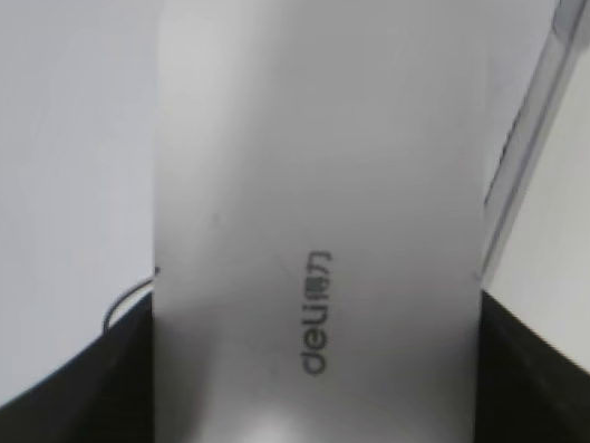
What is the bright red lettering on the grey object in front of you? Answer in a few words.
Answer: The lettering is dark grey, not red.
Say the depth of the surface at [345, 423].
Answer: About 9.6cm.
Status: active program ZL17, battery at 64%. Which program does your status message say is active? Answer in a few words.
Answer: Program ZL17
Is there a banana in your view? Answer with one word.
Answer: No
Along the viewing direction, how far away is the spot at pixel [316, 253]?
Answer: About 9.2cm.
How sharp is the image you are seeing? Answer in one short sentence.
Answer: The image is soft and somewhat blurry.
